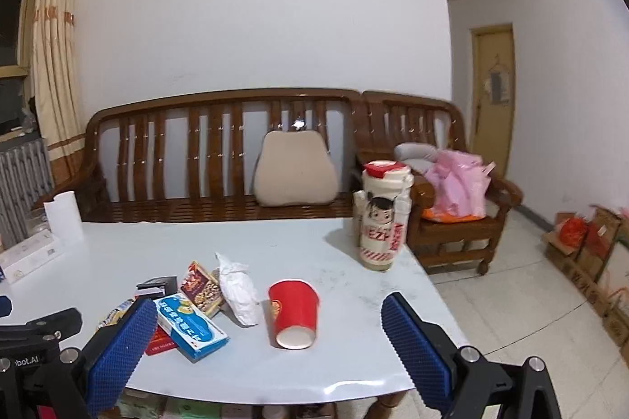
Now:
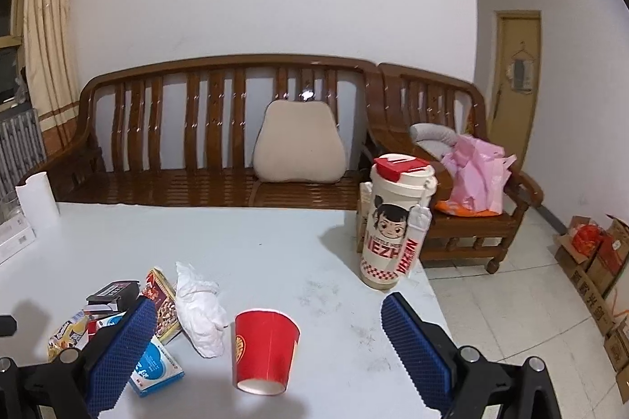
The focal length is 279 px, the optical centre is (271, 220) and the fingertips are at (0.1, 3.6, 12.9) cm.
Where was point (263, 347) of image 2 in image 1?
[296, 305]
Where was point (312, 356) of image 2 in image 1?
[331, 319]
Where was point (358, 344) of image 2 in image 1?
[367, 308]
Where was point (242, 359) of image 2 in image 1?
[279, 316]
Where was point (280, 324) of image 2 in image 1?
[305, 290]
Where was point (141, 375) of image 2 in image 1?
[194, 339]
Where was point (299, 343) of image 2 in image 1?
[320, 308]
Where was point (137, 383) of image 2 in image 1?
[191, 344]
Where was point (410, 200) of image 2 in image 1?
[393, 191]
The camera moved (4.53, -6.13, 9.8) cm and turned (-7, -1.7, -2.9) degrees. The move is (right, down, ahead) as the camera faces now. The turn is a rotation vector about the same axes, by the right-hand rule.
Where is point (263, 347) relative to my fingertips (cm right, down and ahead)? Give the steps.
Match in image 1: (296, 305)
Lens distortion: too large to triangulate
Estimated depth ≈ 26.2 cm
Right of the camera ≈ -0.8 cm
Down from the camera ≈ 13.0 cm
From the fingertips = (right, down, depth) − fingertips = (-0.8, 13.0, 26.2) − (0.1, 3.6, 12.9) = (-0.9, 9.4, 13.3) cm
Between the fingers? no
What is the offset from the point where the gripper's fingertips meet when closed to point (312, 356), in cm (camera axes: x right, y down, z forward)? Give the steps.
Match in image 1: (331, 319)
Lens distortion: too large to triangulate
Estimated depth ≈ 30.7 cm
Right of the camera ≈ 5.0 cm
Down from the camera ≈ 16.6 cm
From the fingertips = (right, down, depth) − fingertips = (5.0, 16.6, 30.7) − (0.1, 3.6, 12.9) = (4.9, 13.0, 17.8) cm
Between the fingers? no
